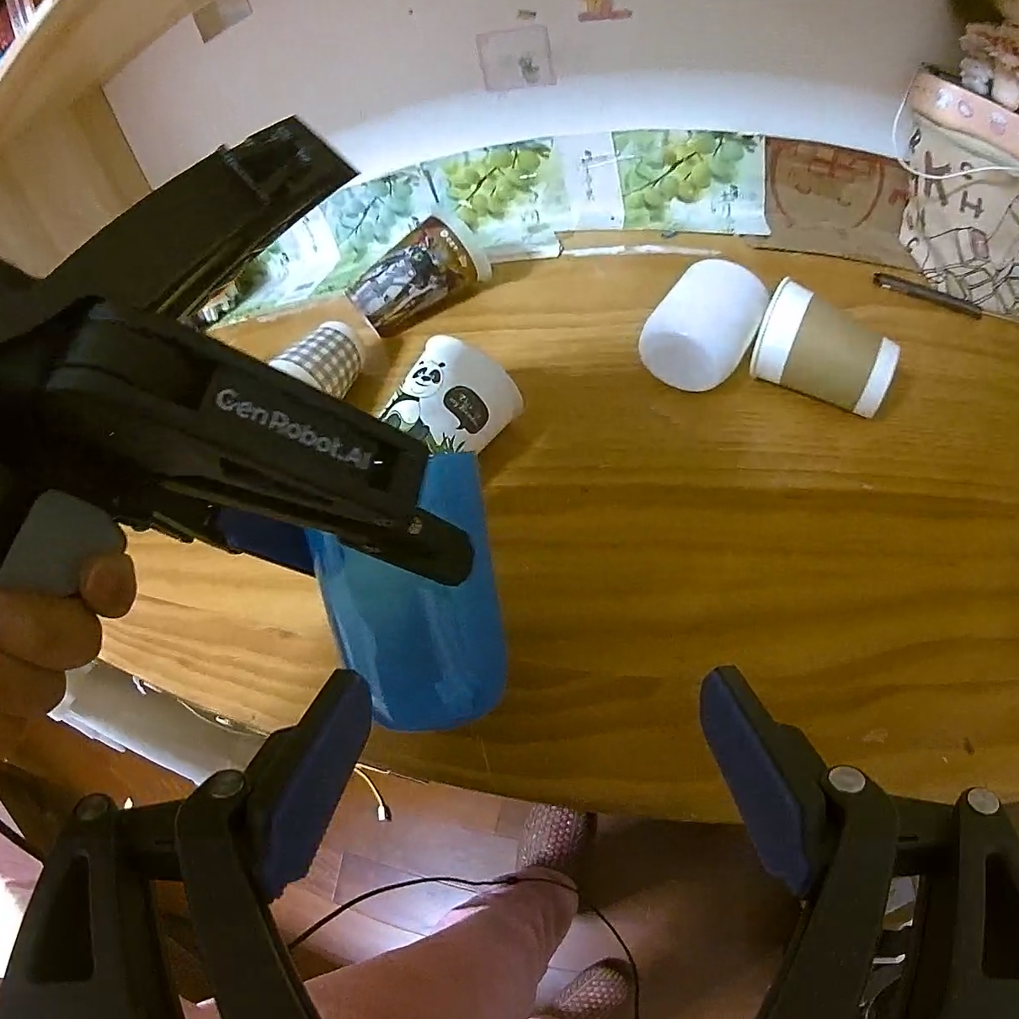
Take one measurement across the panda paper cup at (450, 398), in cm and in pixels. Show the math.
Physical size ≈ 6.2 cm
Edge pixels: (409, 370), (499, 432)
Apparent size = √((499 − 409)² + (432 − 370)²) = 109 px
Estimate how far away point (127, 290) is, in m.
0.07
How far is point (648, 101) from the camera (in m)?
0.36
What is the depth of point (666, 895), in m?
0.71
